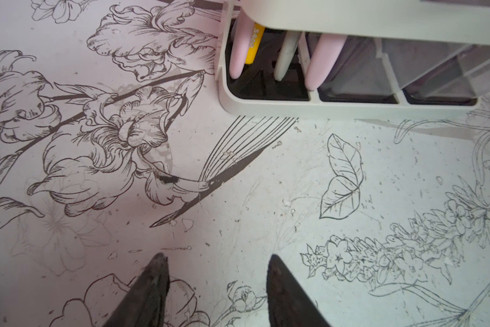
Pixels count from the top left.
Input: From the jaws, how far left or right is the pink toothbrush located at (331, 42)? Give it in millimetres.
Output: It comes to 68 mm right.
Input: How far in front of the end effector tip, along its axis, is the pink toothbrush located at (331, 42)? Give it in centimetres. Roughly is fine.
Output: The pink toothbrush located at (331, 42): 8 cm.
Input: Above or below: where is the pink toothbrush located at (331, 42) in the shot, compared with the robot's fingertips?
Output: In the shot, the pink toothbrush located at (331, 42) is above the robot's fingertips.
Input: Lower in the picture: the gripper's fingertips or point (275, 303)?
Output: In the picture, point (275, 303) appears lower than the gripper's fingertips.
